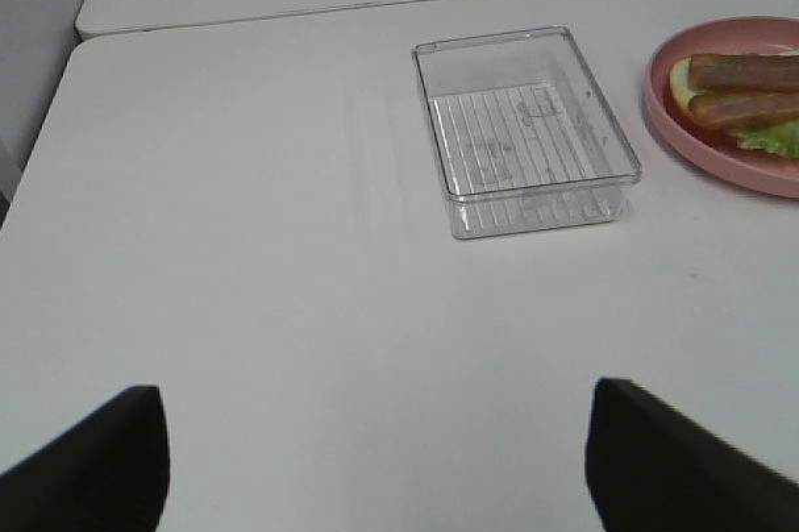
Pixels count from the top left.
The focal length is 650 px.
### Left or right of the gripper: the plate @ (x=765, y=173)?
right

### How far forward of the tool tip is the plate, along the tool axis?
349 millimeters

